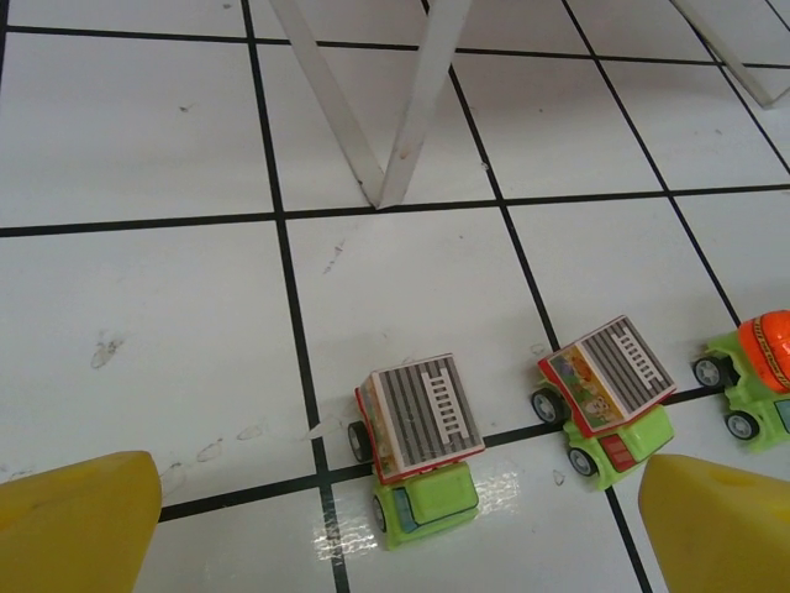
(1) If the image were flipped only top to bottom, which side of the striped-top vehicle seen at (605, 388) would the orange-topped green vehicle seen at (744, 361) be on, left or right?
Solution: right
(2) Imagine arms parked at each side of the frame. Which arm, right or left, would need to stretch less to reach the striped-top vehicle seen at (605, 388)?
Solution: right
